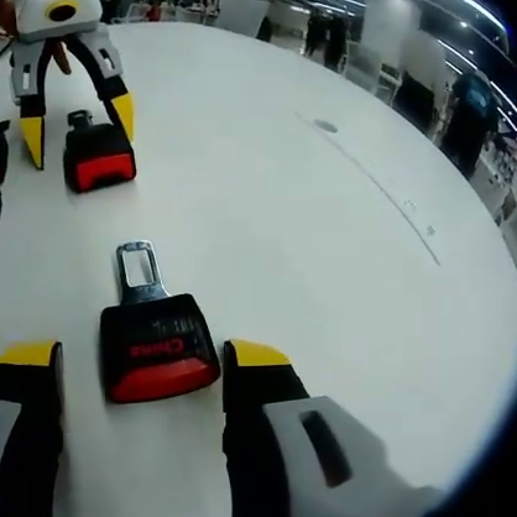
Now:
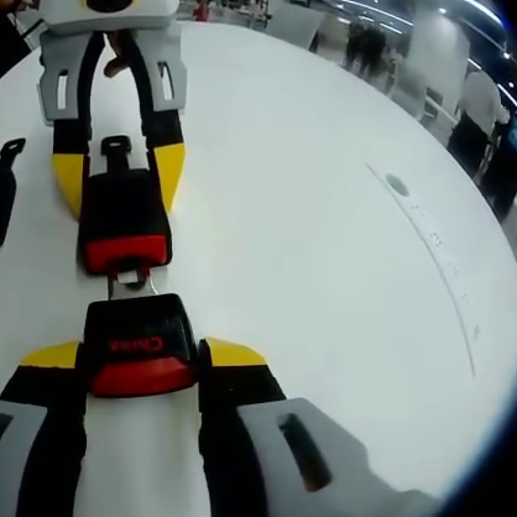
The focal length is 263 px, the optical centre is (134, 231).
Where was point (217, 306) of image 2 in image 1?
[165, 194]
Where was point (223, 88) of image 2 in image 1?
[167, 73]
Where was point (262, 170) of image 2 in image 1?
[197, 120]
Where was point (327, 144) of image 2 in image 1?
[257, 103]
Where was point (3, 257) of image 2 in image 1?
[3, 191]
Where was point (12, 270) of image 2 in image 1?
[12, 196]
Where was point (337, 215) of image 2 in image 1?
[261, 143]
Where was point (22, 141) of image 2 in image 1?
[7, 122]
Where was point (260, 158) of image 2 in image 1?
[195, 114]
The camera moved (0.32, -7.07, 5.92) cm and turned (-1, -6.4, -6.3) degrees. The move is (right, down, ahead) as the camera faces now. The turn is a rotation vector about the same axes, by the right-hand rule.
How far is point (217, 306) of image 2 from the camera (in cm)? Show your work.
Match in image 1: (165, 194)
Lens distortion: too large to triangulate
Depth by eye ≈ 13.9 cm
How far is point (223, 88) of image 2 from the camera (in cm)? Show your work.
Match in image 1: (167, 73)
Lens distortion: too large to triangulate
Depth by eye ≈ 36.2 cm
